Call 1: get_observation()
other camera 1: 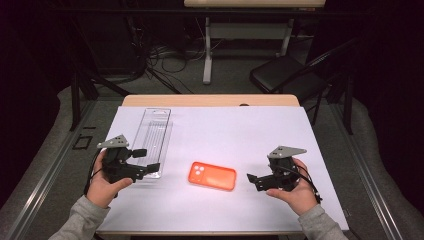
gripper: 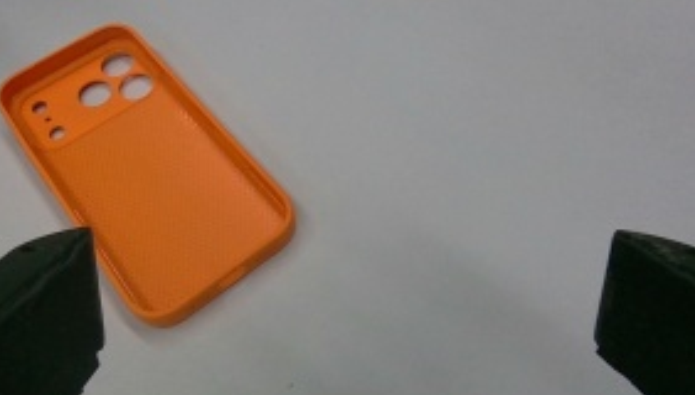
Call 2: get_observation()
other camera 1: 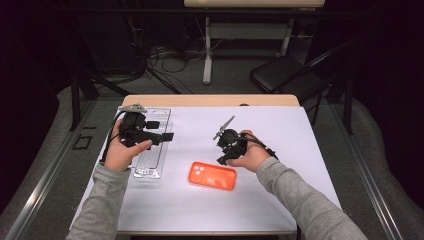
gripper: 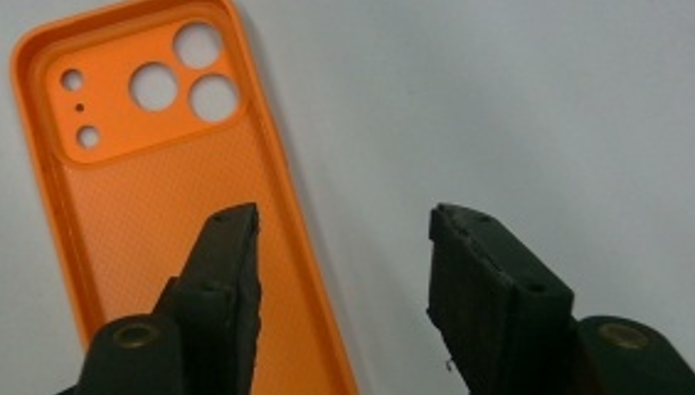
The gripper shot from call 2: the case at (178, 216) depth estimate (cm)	17.0
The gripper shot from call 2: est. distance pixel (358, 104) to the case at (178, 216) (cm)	7.1
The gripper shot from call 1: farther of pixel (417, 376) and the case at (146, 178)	case at (146, 178)
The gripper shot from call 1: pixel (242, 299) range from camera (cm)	20.1
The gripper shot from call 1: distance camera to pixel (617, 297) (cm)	8.7
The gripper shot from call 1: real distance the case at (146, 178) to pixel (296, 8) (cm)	12.8
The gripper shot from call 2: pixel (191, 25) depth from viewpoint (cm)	18.2
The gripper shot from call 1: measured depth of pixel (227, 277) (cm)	19.9
